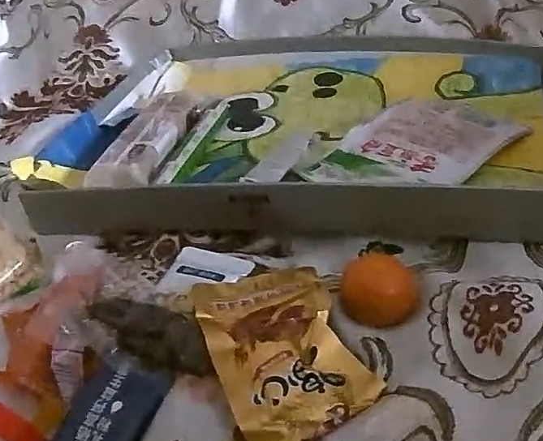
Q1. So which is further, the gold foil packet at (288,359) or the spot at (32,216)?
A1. Looks like the spot at (32,216).

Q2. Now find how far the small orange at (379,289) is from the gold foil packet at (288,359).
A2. 53 mm or so.

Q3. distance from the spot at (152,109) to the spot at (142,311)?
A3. It comes to 220 mm.

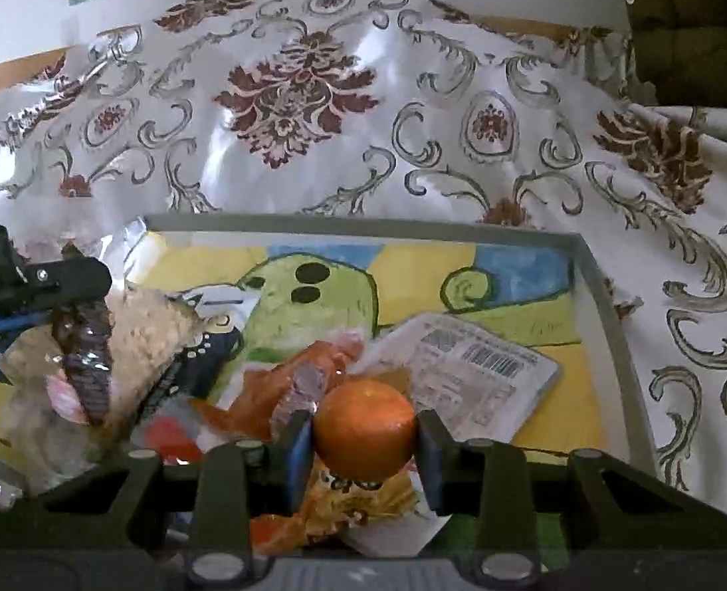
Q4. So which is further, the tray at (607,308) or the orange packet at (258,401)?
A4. Looks like the tray.

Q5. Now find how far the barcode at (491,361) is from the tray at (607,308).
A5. 73 mm or so.

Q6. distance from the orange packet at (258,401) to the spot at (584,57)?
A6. It comes to 724 mm.

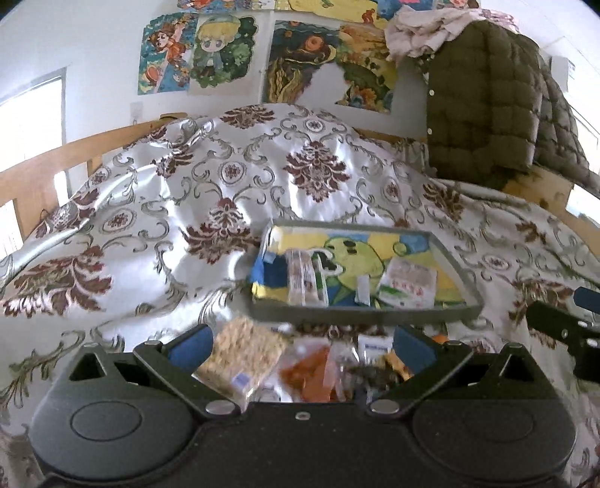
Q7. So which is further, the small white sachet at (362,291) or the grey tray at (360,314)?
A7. Looks like the small white sachet.

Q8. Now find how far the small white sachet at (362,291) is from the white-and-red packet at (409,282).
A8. 87 mm or so.

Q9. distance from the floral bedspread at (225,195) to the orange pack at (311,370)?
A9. It comes to 404 mm.

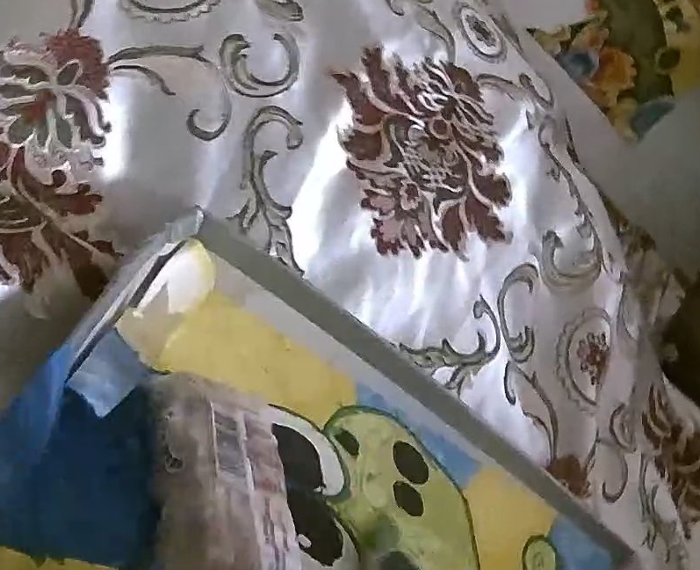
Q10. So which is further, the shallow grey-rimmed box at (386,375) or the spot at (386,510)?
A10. Looks like the shallow grey-rimmed box at (386,375).

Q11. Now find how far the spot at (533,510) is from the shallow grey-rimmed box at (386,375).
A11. 127 mm or so.

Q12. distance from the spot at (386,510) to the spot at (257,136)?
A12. It comes to 199 mm.

